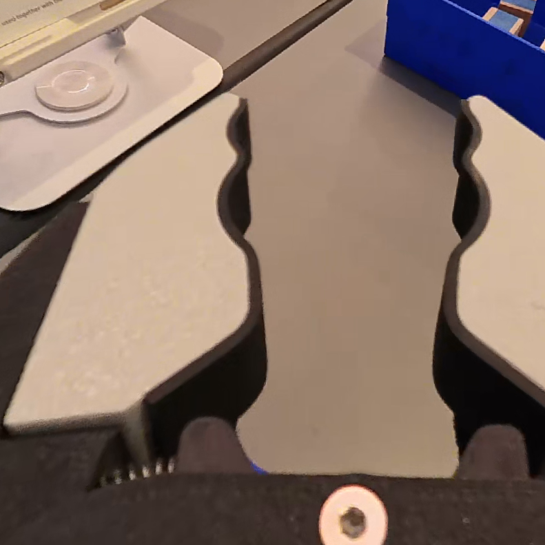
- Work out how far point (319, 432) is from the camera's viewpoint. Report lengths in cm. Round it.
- Maybe 37 cm.
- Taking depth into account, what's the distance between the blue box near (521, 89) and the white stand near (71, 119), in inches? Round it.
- Roughly 15 in in a straight line.
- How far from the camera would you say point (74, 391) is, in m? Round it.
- Close to 0.07 m.
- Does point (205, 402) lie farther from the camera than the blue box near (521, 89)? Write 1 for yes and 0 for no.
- 0
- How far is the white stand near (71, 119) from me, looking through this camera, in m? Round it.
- It's about 0.48 m away.
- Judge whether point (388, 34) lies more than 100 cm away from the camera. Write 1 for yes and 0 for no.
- 0
